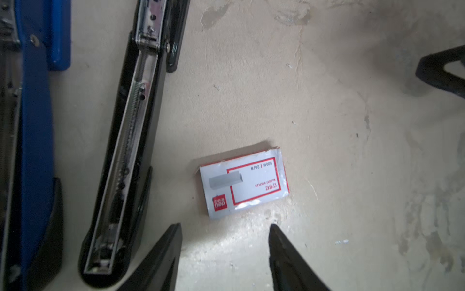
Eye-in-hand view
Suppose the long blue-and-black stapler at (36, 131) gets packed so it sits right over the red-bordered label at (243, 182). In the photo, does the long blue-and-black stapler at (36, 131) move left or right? right
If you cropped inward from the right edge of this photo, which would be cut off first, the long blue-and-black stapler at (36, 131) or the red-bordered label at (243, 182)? the red-bordered label
